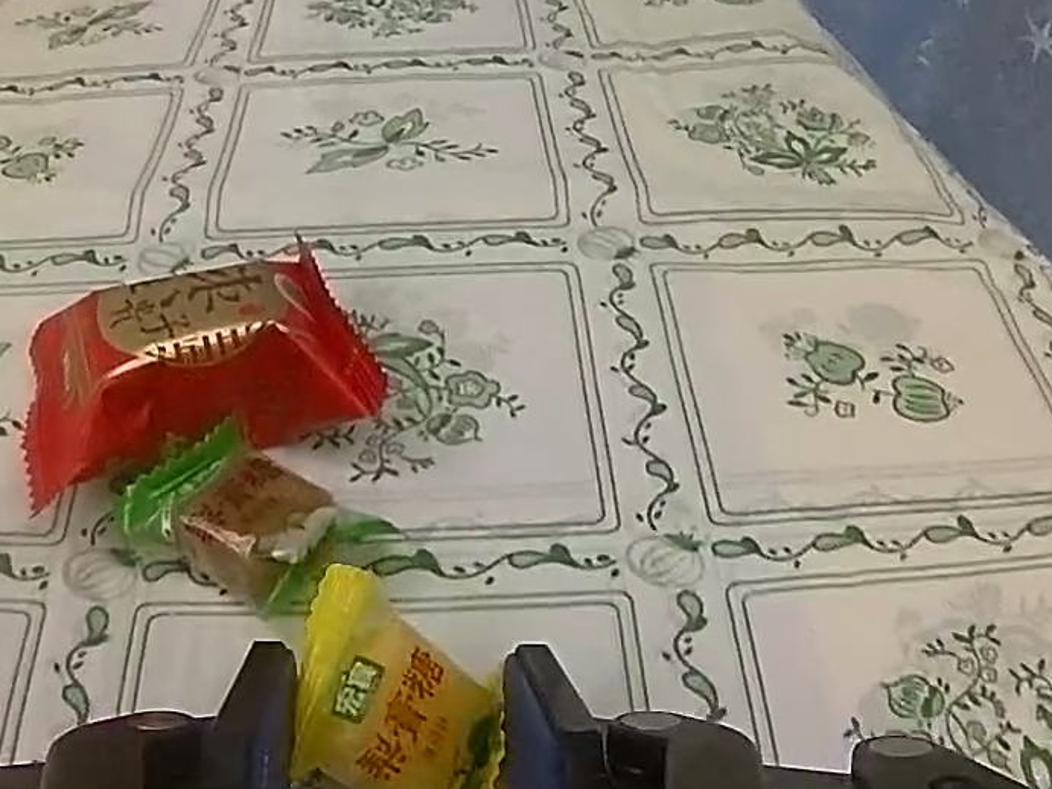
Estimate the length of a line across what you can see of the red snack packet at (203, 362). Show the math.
Real span ≈ 6.3 cm
Opposite edges: (29, 411), (351, 322)
Apparent span = √((351 - 29)² + (411 - 322)²) = 334 px
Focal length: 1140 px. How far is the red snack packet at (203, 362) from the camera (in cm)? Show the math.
Distance = focal length × real span / apparent span = 1140 × 6.3 / 334 = 21.5 cm
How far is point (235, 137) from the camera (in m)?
0.297
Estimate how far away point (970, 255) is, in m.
0.254
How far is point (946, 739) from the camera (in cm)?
16.4
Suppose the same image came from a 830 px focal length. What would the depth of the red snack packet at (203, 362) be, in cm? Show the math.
Distance = focal length × real span / apparent span = 830 × 6.3 / 334 = 15.7 cm
